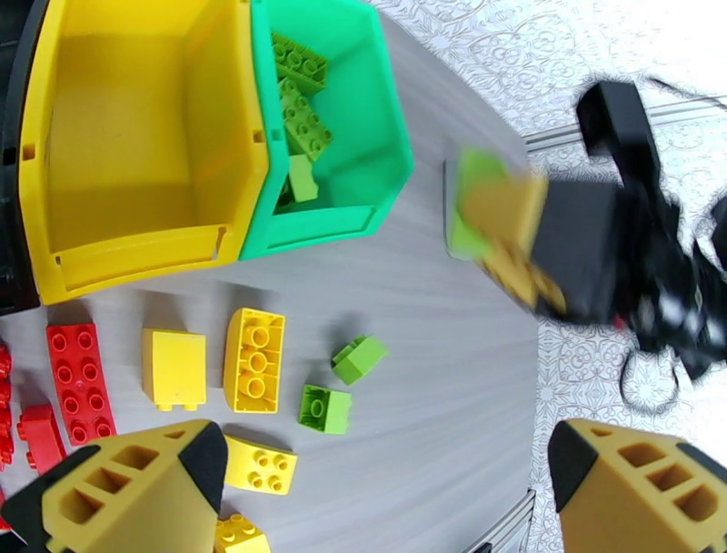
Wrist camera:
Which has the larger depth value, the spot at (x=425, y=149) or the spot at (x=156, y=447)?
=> The spot at (x=425, y=149)
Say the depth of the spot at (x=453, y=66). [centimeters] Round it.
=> 53 centimetres
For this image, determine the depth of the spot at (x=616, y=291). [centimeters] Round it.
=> 15 centimetres
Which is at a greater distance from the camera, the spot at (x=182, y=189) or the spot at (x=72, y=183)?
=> The spot at (x=182, y=189)
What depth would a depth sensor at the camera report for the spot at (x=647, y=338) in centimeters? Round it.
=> 16 centimetres
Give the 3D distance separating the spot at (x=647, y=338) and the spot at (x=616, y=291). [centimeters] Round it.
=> 5 centimetres
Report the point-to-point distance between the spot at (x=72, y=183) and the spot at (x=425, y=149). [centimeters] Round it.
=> 36 centimetres
